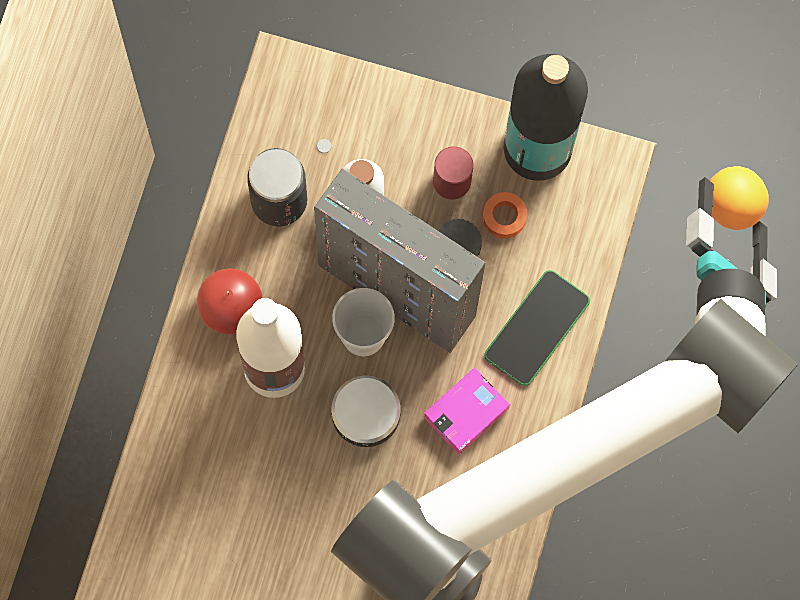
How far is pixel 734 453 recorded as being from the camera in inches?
153.05

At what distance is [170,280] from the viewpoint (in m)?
3.942

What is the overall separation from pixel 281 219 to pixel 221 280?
118 millimetres

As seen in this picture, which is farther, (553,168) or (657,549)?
(657,549)

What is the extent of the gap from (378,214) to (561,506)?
1092 millimetres

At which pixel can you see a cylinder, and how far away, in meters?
(453, 172), 3.111 meters

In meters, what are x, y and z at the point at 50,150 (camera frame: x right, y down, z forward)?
(-0.447, -0.191, 3.205)

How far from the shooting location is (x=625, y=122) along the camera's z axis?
13.172 ft

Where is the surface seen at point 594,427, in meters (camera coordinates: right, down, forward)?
(0.202, 0.132, 2.598)

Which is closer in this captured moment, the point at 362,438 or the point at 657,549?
the point at 362,438

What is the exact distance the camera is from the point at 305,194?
311.7cm

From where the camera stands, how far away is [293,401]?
3.112 metres

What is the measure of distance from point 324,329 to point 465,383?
19.2 centimetres

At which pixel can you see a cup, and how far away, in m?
(363, 320), 3.134 m

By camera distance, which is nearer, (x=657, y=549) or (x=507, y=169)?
(x=507, y=169)

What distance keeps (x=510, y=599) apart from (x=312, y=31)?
1.301m

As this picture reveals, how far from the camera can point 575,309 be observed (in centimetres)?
313.6

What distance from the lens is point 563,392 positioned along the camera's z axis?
3.119 m

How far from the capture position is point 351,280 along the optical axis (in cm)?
311.1
